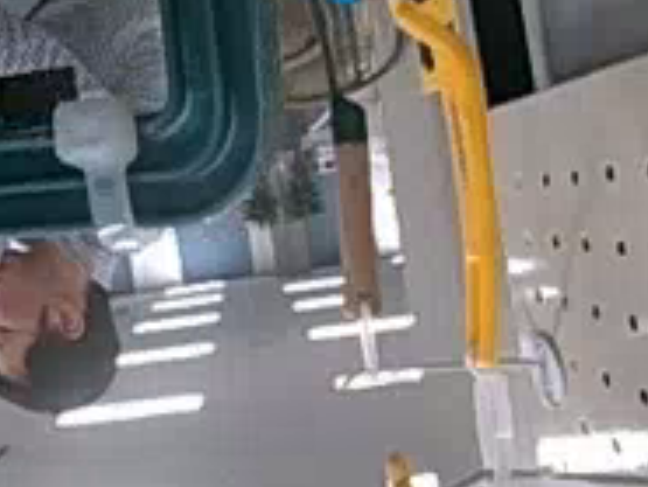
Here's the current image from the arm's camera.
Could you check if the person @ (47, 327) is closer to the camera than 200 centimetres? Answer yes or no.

yes

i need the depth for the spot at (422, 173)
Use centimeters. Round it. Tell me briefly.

That's 248 centimetres.

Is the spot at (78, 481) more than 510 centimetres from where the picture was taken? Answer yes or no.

no

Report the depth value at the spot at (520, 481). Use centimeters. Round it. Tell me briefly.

Estimated at 22 centimetres.

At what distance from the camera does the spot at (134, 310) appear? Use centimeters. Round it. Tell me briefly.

Its depth is about 520 centimetres.

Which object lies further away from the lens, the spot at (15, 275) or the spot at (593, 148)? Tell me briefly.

It would be the spot at (15, 275).

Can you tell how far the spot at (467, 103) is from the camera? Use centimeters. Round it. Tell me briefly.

It's 21 centimetres away.

